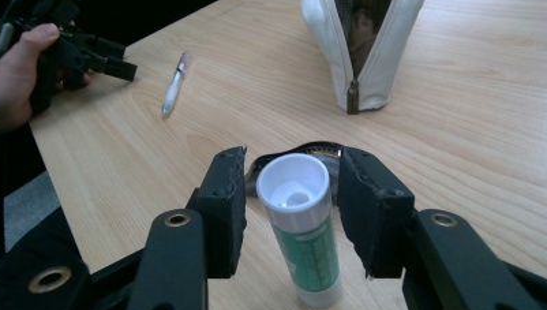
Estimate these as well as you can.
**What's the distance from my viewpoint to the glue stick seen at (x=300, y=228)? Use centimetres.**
approximately 9.1 cm

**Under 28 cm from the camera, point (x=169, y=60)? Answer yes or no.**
no

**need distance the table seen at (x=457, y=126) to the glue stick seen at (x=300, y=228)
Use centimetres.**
approximately 19.8 cm

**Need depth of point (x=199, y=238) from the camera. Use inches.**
approximately 2.5 in

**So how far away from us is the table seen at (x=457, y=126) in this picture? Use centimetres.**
approximately 23.0 cm

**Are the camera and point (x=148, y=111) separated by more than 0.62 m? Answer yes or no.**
no

